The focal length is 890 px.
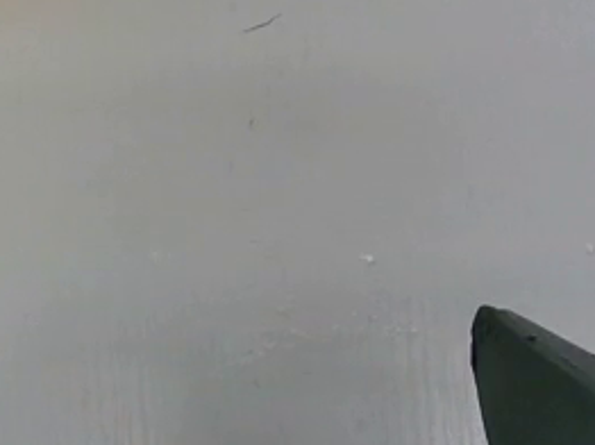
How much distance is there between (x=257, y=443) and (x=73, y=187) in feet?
0.342

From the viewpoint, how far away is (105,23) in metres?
0.310

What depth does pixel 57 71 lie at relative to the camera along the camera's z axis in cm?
30.6

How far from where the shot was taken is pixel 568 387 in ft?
0.368

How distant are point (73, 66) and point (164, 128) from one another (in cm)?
4.0

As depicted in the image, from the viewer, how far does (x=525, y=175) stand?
29.6cm

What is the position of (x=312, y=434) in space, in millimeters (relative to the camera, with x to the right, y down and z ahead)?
(4, 66, 275)

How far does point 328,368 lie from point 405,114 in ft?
0.290

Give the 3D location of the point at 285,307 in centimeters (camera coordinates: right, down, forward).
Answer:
(-0.5, 2.7, 28.5)

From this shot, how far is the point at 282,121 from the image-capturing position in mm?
301

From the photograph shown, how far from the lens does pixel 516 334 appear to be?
134 mm

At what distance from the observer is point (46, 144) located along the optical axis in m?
0.299

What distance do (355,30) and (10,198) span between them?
0.431 ft

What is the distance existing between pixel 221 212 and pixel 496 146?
0.305 ft

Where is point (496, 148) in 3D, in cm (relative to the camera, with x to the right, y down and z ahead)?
(6.5, -2.4, 29.8)

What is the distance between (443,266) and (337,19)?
0.093 m

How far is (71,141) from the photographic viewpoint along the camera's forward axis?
0.299m

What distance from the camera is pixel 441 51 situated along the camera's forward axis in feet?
1.007
